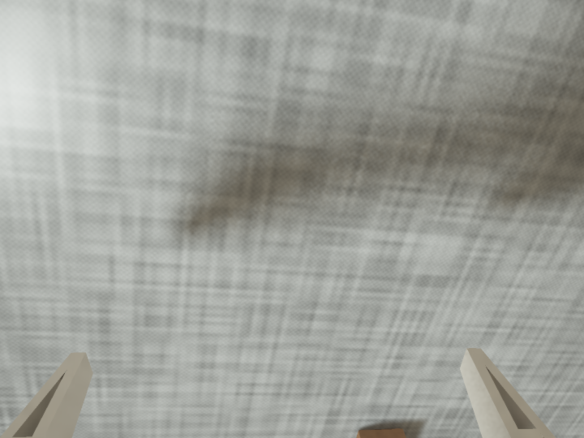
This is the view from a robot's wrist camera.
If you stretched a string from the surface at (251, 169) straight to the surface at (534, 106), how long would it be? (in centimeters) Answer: Just about 9.2 centimeters.
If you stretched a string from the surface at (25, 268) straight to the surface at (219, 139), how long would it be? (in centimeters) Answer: Just about 7.9 centimeters.
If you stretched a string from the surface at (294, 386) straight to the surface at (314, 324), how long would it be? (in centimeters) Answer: Just about 3.6 centimeters.
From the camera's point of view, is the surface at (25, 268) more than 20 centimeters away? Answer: No.
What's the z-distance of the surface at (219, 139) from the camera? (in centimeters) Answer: Somewhere near 14.2 centimeters.
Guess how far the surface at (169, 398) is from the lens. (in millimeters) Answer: The depth is 198 millimeters.
